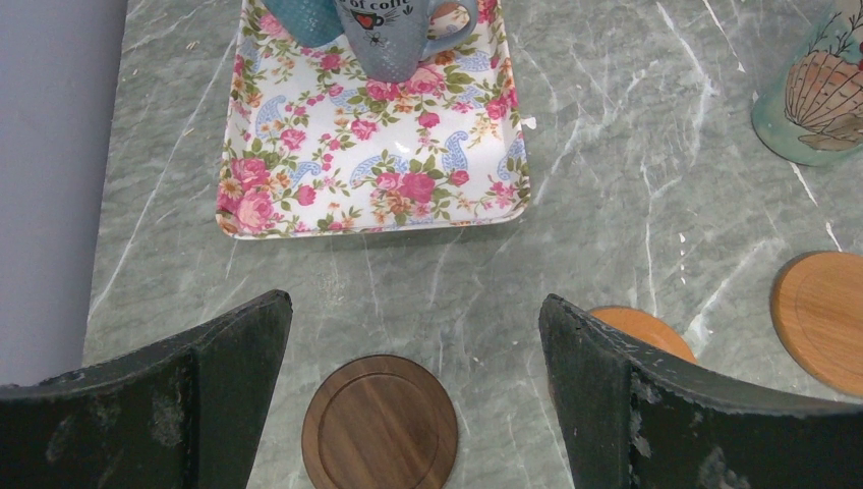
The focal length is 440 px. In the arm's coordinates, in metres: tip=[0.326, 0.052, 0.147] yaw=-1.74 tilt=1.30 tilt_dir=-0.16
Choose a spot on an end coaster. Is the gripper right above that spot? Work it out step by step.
End coaster: pixel (379, 425)
Where the gripper would land: (429, 362)
Error right in the picture ≈ -0.028 m
Error up in the picture ≈ -0.036 m
Picture right, in the arm's axes = (cos(yaw), sin(yaw)) = (cos(-1.74), sin(-1.74)) = (-0.168, -0.986)
Picture up, in the arm's axes = (-sin(yaw), cos(yaw)) = (0.986, -0.168)
Move = error right · picture right + error up · picture up = -0.028 · (-0.168, -0.986) + (-0.036) · (0.986, -0.168) = (-0.031, 0.034) m
New position = tip + move = (0.326, 0.052) + (-0.031, 0.034) = (0.295, 0.086) m
Distance to move = √((-0.031)² + 0.034²) = 0.046 m
Lined up (within 0.02 m)? 0.046 ≥ 0.02, so no
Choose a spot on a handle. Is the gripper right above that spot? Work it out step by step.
Handle: pixel (445, 43)
Where the gripper would land: (429, 362)
Error right in the picture ≈ 0.010 m
Error up in the picture ≈ 0.219 m
Picture right, in the arm's axes = (cos(yaw), sin(yaw)) = (cos(-1.74), sin(-1.74)) = (-0.168, -0.986)
Picture up, in the arm's axes = (-sin(yaw), cos(yaw)) = (0.986, -0.168)
Move = error right · picture right + error up · picture up = 0.010 · (-0.168, -0.986) + 0.219 · (0.986, -0.168) = (0.214, -0.047) m
New position = tip + move = (0.326, 0.052) + (0.214, -0.047) = (0.540, 0.005) m
Distance to move = √(0.214² + (-0.047)²) = 0.219 m
Lined up (within 0.02 m)? 0.219 ≥ 0.02, so no
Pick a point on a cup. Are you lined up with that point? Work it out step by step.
Cup: pixel (385, 24)
Where the gripper would land: (429, 362)
Error right in the picture ≈ -0.028 m
Error up in the picture ≈ 0.199 m
Picture right, in the arm's axes = (cos(yaw), sin(yaw)) = (cos(-1.74), sin(-1.74)) = (-0.168, -0.986)
Picture up, in the arm's axes = (-sin(yaw), cos(yaw)) = (0.986, -0.168)
Move = error right · picture right + error up · picture up = -0.028 · (-0.168, -0.986) + 0.199 · (0.986, -0.168) = (0.201, -0.006) m
New position = tip + move = (0.326, 0.052) + (0.201, -0.006) = (0.527, 0.046) m
Distance to move = √(0.201² + (-0.006)²) = 0.201 m
Lined up (within 0.02 m)? 0.201 ≥ 0.02, so no
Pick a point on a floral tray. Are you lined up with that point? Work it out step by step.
Floral tray: pixel (357, 155)
Where the gripper would land: (429, 362)
Error right in the picture ≈ -0.055 m
Error up in the picture ≈ 0.147 m
Picture right, in the arm's axes = (cos(yaw), sin(yaw)) = (cos(-1.74), sin(-1.74)) = (-0.168, -0.986)
Picture up, in the arm's axes = (-sin(yaw), cos(yaw)) = (0.986, -0.168)
Move = error right · picture right + error up · picture up = -0.055 · (-0.168, -0.986) + 0.147 · (0.986, -0.168) = (0.154, 0.030) m
New position = tip + move = (0.326, 0.052) + (0.154, 0.030) = (0.480, 0.082) m
Distance to move = √(0.154² + 0.030²) = 0.157 m
Lined up (within 0.02 m)? 0.157 ≥ 0.02, so no
